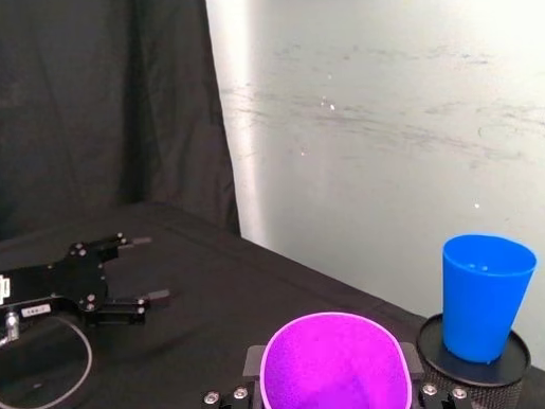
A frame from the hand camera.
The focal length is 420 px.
- I need to know which is nearer the camera, the purple cup seen at (335, 375) or the blue cup seen at (497, 278).
- the purple cup
- Please tell me how long the blue cup seen at (497, 278) is.
- around 3.7 in
